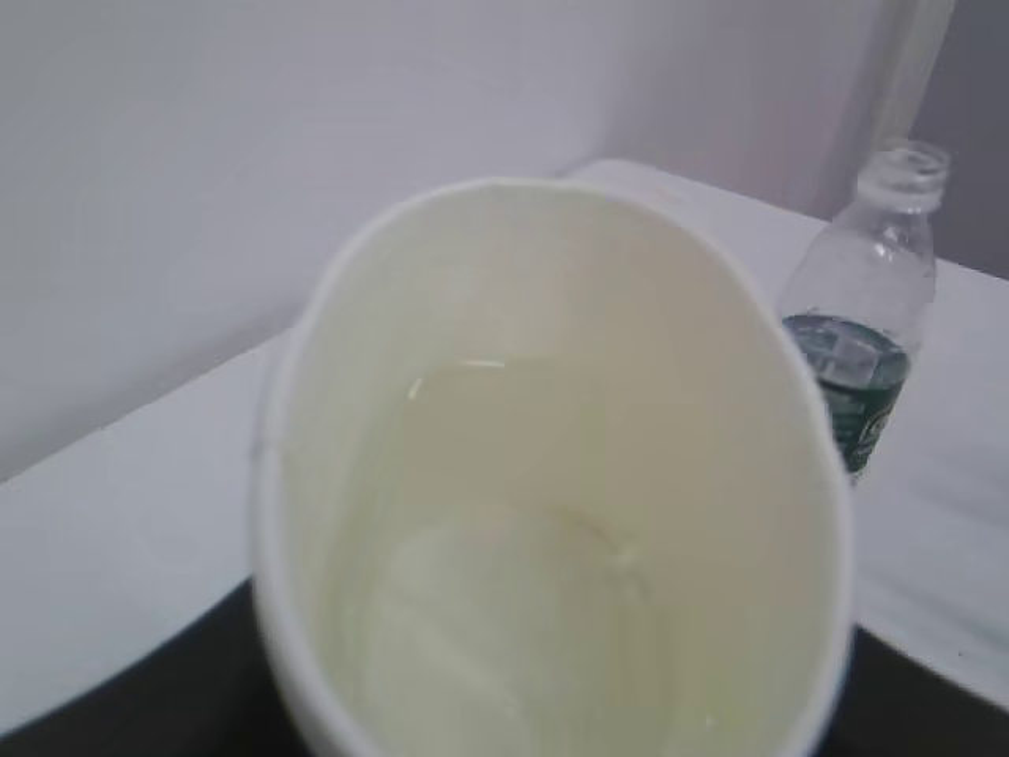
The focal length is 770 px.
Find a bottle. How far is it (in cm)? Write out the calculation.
Position in the image: (856, 298)
Endpoints: (797, 269), (923, 327)
Apparent size = √((923 − 797)² + (327 − 269)²) = 139 px
Actual size ≈ 5.6 cm
Depth = focal length × actual size ÷ apparent size = 770 × 5.6 ÷ 139 = 31.0 cm
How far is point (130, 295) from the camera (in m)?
0.375
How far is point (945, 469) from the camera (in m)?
0.412
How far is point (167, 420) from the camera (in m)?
0.410
